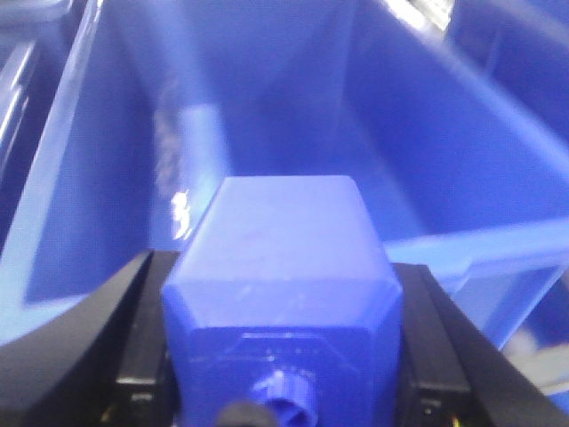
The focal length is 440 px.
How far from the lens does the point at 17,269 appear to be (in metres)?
0.22

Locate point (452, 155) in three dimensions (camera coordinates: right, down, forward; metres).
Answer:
(0.163, -0.036, 0.406)

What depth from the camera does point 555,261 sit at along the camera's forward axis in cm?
25.7

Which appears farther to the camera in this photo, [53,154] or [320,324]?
[53,154]

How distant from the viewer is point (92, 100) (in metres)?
0.39

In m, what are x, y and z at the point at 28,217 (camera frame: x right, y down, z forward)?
(-0.139, 0.013, 0.252)

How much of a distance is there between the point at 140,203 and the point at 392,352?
17.70 inches

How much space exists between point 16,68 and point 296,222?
0.40m

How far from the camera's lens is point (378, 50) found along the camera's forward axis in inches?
21.01

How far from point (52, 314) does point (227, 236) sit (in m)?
0.15

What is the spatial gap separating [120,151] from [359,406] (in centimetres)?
43.7

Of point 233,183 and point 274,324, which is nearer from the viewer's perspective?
point 274,324

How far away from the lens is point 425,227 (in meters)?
0.46

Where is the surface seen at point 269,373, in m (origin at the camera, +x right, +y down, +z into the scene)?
(-0.001, 0.031, 0.076)

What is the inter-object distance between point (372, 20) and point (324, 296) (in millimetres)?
530

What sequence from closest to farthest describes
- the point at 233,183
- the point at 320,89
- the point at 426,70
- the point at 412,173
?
the point at 233,183
the point at 426,70
the point at 412,173
the point at 320,89

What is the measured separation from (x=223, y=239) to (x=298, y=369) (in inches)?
1.28

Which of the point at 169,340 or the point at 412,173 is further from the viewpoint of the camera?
the point at 412,173

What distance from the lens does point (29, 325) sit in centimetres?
20.1

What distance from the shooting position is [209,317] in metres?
0.08

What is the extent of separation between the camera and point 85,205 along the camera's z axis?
331 mm

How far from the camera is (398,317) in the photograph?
8.0cm

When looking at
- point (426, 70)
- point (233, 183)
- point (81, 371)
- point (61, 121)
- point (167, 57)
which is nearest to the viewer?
point (81, 371)
